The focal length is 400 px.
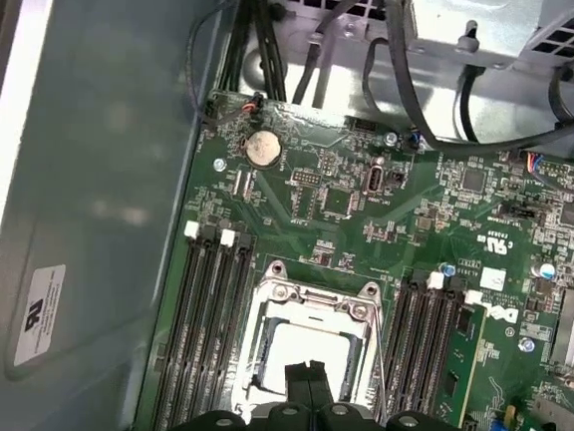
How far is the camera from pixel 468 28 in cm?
15.2

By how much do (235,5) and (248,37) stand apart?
0.019 m

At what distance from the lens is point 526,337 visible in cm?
22.4

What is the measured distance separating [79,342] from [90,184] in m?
0.066

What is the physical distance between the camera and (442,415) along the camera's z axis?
8.59 inches

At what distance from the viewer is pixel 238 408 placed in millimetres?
223

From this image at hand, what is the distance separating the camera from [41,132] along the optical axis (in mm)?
106

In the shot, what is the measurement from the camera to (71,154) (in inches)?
4.85

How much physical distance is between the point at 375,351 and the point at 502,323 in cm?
7.5

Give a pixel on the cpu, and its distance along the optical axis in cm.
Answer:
(287, 348), 22.1 cm

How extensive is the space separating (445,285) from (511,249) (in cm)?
4.4

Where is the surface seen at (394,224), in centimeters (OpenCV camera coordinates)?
(6.2, 0.6, 23.0)

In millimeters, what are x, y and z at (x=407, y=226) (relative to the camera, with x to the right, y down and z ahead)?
(69, 7, 230)

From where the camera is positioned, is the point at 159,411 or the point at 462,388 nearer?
the point at 462,388

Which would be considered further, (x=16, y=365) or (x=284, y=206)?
(x=284, y=206)

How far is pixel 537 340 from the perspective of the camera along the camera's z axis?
0.223 meters

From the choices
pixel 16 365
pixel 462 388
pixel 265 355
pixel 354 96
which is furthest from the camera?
pixel 354 96

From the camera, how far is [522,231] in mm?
227
